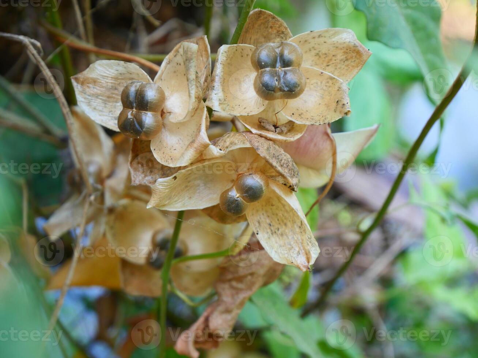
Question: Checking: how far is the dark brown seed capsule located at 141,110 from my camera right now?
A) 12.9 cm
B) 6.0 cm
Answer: A

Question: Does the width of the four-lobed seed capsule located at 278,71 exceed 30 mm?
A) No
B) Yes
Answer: A

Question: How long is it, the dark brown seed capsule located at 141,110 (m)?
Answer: 0.011 m

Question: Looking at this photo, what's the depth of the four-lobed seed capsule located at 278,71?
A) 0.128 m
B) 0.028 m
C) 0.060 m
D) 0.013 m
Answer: A

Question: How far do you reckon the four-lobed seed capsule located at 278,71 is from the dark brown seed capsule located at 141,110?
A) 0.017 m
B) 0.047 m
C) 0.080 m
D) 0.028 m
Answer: D

